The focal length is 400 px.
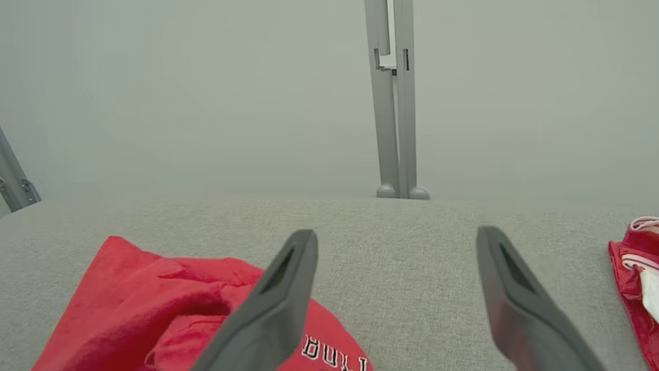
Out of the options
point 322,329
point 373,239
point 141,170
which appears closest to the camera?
point 322,329

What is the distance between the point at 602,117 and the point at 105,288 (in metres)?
0.70

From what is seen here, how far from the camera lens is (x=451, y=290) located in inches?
12.67

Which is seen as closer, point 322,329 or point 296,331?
point 296,331

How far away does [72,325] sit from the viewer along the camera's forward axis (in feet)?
0.92

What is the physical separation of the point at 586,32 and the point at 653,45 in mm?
100

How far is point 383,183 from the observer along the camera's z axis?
0.82 metres

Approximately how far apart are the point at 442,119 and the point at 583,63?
0.24 meters

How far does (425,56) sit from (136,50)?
585 millimetres

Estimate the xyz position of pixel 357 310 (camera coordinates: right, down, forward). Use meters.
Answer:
(0.023, 0.100, 0.318)

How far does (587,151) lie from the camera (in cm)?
64.1

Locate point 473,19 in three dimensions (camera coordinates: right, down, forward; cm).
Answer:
(22.8, -26.2, 62.2)

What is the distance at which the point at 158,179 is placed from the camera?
3.323ft

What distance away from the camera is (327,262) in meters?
0.38

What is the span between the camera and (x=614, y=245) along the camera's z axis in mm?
329

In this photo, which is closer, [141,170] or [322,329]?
[322,329]

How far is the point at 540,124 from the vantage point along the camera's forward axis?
25.63 inches

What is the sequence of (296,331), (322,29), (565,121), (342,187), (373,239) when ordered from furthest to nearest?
(342,187) > (322,29) > (565,121) > (373,239) > (296,331)

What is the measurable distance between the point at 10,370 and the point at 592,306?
1.491 feet

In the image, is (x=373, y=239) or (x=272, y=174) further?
(x=272, y=174)

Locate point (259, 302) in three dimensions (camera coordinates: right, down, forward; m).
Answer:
(-0.014, 0.024, 0.086)

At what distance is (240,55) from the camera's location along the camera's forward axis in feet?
2.62

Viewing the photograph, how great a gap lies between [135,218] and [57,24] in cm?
61.5
